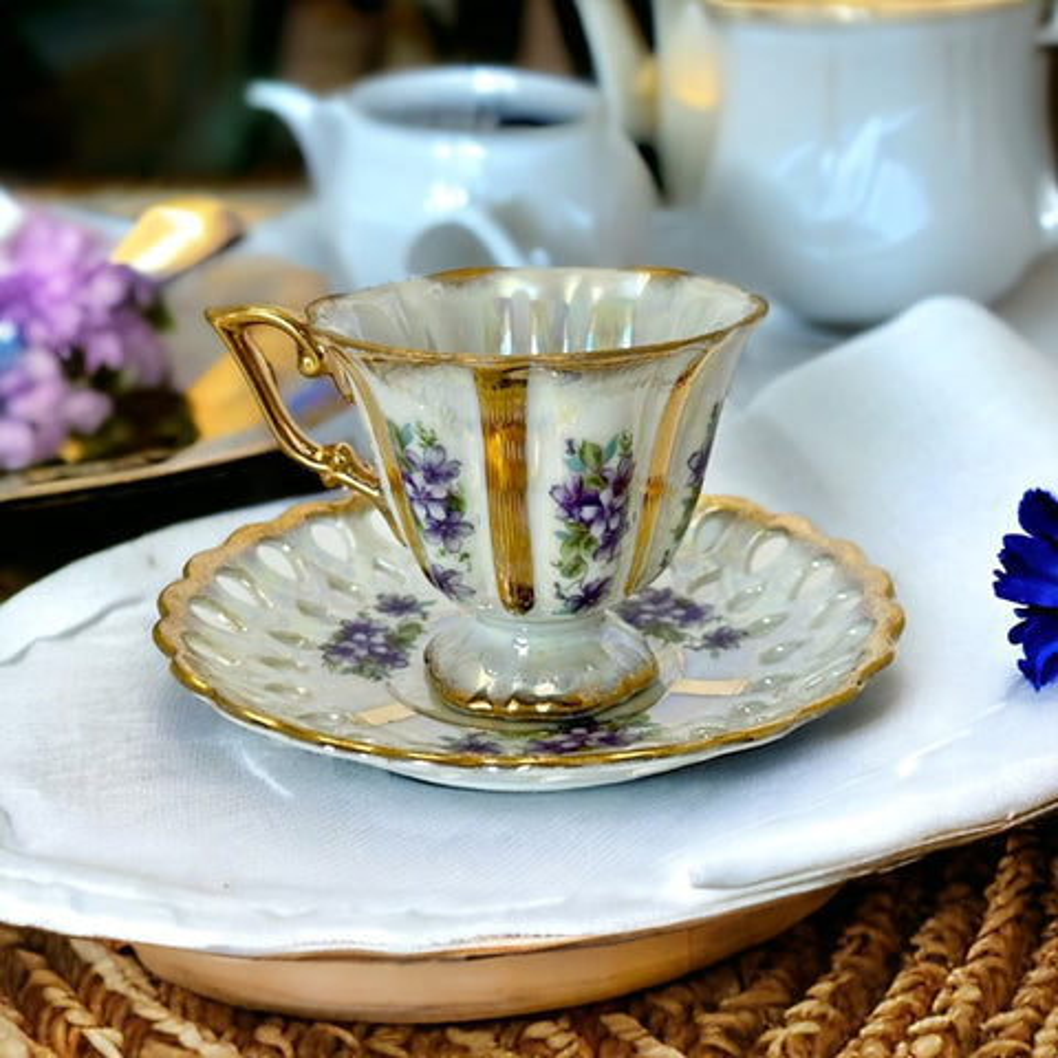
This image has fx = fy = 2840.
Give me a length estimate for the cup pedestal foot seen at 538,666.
Probably 4.5 cm.
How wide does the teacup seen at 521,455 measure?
Looks like 9.1 cm.
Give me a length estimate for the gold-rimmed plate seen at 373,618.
It's about 14.8 cm long.
